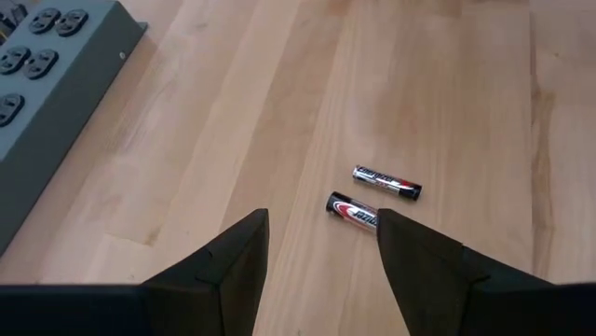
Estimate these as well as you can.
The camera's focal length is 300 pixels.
Input: If the camera wanted to lean toward the grey power strip, which way would it lean, left or right?
a: left b: right
Output: a
Input: Would swinging the camera left bring the dark battery located at [400, 187] closer to the middle of the image?
a: yes b: no
Output: b
Input: Suppose the grey power strip and the dark battery located at [400, 187] traded spots. Would the grey power strip then be nearer the camera than the dark battery located at [400, 187]?
a: yes b: no
Output: a
Input: Which side of the frame, left or right, would you cut away to lose the dark battery located at [400, 187] while keeping the grey power strip?
a: left b: right
Output: b
Input: Turn the image a quarter turn anticlockwise: which of the grey power strip or the dark battery located at [400, 187] is then nearer the right-hand edge?
a: the dark battery b: the grey power strip
Output: a
